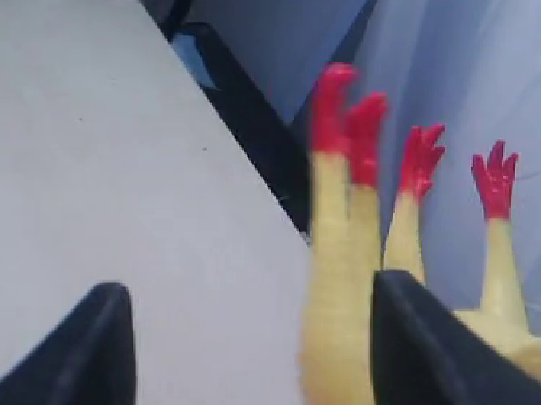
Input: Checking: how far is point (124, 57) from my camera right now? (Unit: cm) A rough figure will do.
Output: 73 centimetres.
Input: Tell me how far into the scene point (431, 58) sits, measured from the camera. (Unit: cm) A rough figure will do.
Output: 78 centimetres.
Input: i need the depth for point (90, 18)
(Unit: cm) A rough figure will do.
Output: 76 centimetres.
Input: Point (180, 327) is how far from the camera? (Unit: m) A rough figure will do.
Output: 0.53 metres.
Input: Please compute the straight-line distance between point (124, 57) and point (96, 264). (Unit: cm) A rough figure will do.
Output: 28 centimetres.
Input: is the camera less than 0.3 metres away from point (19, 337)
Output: No.
